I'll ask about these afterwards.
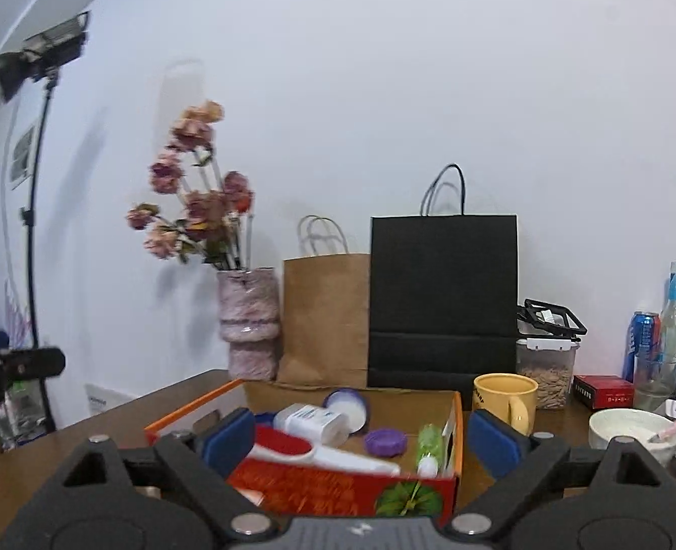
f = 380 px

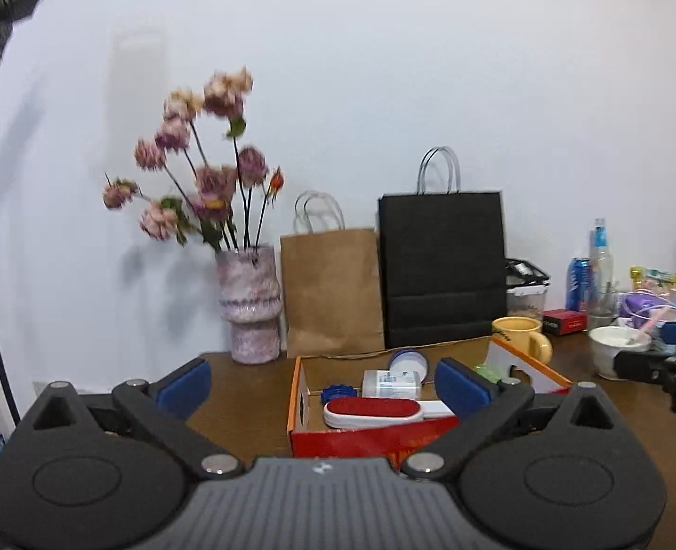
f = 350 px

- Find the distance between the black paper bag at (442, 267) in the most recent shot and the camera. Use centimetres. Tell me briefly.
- About 66.5 centimeters.
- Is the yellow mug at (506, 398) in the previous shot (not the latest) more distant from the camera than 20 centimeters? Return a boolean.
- true
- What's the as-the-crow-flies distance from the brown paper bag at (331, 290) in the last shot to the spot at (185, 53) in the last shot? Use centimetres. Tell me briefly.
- About 72.1 centimeters apart.
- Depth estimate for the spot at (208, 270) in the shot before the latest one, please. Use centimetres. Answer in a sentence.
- The camera is 91.9 centimeters from the spot at (208, 270) in the shot before the latest one.
